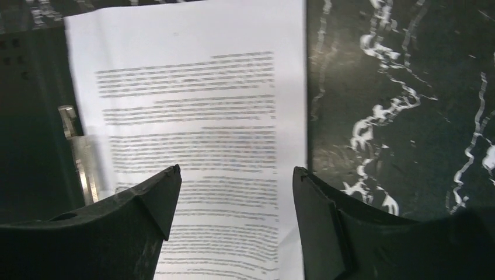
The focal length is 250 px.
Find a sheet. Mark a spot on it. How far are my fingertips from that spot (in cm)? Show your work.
Where the fingertips would meet: at (234, 172), depth ~ 14.9 cm
Sheet: at (188, 69), depth ~ 22.1 cm
Forward = object depth - fingertip depth = 22.1 - 14.9 = 7.2 cm
Right of the fingertips ~ -4.4 cm
Down from the fingertips ~ -8.1 cm
Total distance = sqrt(forward**2 + right**2 + down**2) = sqrt(7.2**2 + (-4.4)**2 + (-8.1)**2) = 11.7 cm
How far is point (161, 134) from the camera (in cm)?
23.7
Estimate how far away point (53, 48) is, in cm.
23.2
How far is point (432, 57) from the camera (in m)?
0.20
